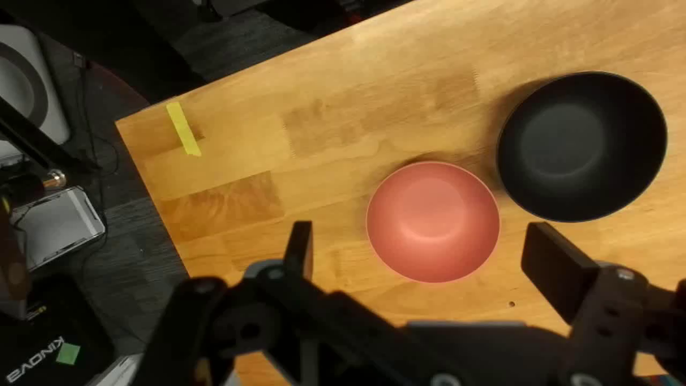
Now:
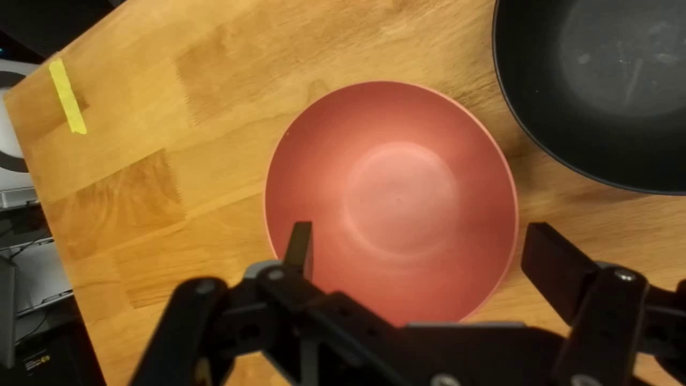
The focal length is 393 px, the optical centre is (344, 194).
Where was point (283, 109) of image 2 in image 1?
[361, 154]
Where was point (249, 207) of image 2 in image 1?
[333, 209]
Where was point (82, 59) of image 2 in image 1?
[198, 105]
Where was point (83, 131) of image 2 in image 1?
[198, 154]
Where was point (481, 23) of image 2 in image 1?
[483, 122]
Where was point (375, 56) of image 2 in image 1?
[422, 131]
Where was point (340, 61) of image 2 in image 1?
[400, 131]
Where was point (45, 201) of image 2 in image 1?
[158, 200]
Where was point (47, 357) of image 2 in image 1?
[44, 307]
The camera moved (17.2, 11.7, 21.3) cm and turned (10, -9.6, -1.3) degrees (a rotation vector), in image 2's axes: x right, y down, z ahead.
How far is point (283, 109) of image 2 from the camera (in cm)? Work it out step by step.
Same point in image 1: (361, 154)
Lens distortion: small
Corrected for the turn = (361, 154) rotated by (-10, 9.6, 1.3) degrees = (428, 224)
Parallax in x = 428 - 283 = 145 px
Pixels from centre = 428 - 344 = 84 px
Depth = (focal length * move right - pixels from centre * move ahead) / parallax = (393 * 17.2 - 84 * 21.3) / 145 = (6759.6 - 1789.2) / 145 = 4970.4 / 145 = 34.3 cm
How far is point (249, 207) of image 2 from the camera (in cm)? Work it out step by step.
Same point in image 1: (333, 209)
Lens distortion: small
Corrected for the turn = (333, 209) rotated by (-10, 9.6, 1.3) degrees = (399, 280)
Parallax in x = 399 - 249 = 150 px
Pixels from centre = 399 - 344 = 55 px
Depth = (focal length * move right - pixels from centre * move ahead) / parallax = (393 * 17.2 - 55 * 21.3) / 150 = (6759.6 - 1171.5) / 150 = 5588.1 / 150 = 37.3 cm
